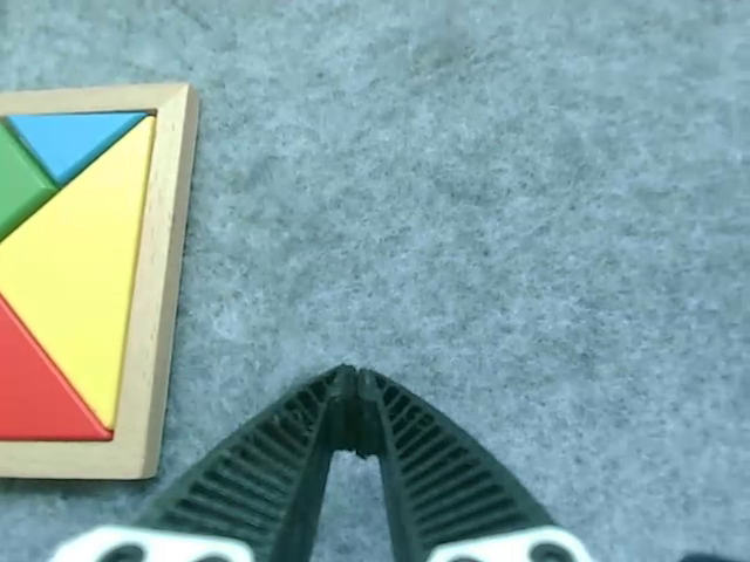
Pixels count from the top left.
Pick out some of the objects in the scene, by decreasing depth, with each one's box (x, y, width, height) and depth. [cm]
blue triangle block: [8, 112, 138, 74], 16.4 cm
green block: [0, 123, 57, 118], 16.0 cm
yellow triangle block: [0, 117, 155, 313], 15.2 cm
red triangle block: [0, 295, 112, 145], 14.3 cm

